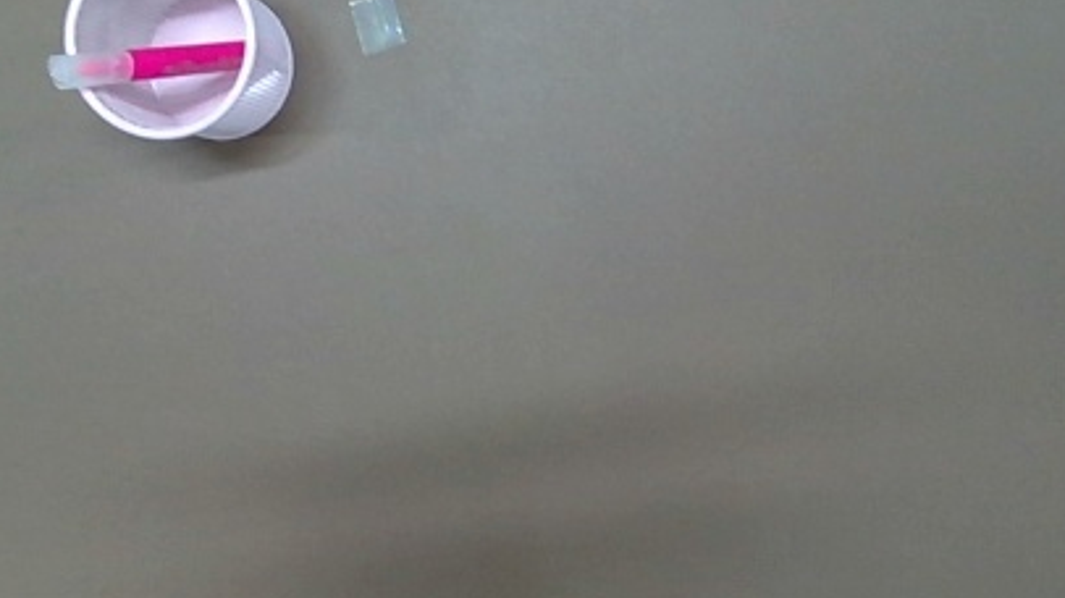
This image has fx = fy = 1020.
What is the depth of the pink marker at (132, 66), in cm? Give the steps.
Physical span ~ 9.0 cm
Endpoints: (51, 74), (242, 56)
Span in the image = sqrt((242 - 51)**2 + (74 - 56)**2) = 192 px
Depth = focal length * physical span / span in the image = 1020 * 9.0 / 192 = 47.8 cm
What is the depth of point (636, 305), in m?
0.559
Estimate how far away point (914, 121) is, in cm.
53.6
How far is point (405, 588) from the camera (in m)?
0.593
